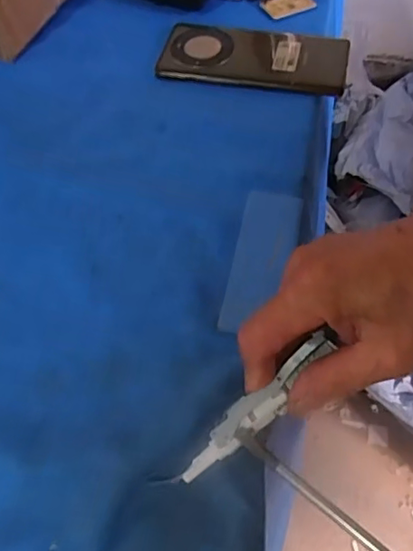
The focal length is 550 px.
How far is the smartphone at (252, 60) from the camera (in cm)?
49.4
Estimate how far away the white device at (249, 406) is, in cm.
29.6
